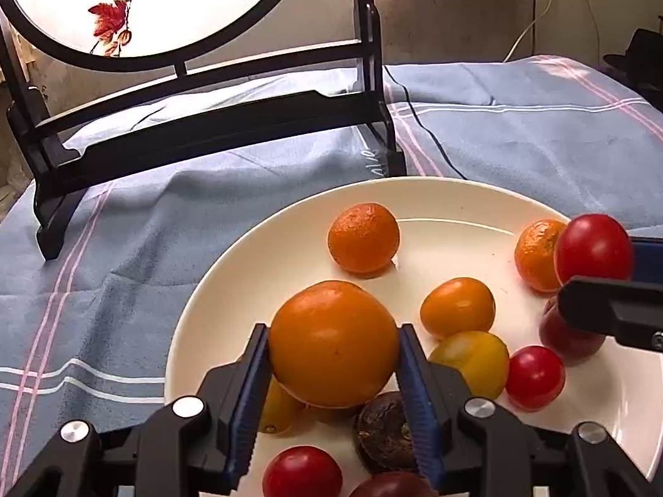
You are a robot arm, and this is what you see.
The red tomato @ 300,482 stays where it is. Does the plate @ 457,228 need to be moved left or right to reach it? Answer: left
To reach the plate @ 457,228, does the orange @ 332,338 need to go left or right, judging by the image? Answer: right
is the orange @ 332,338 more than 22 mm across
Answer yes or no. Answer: yes
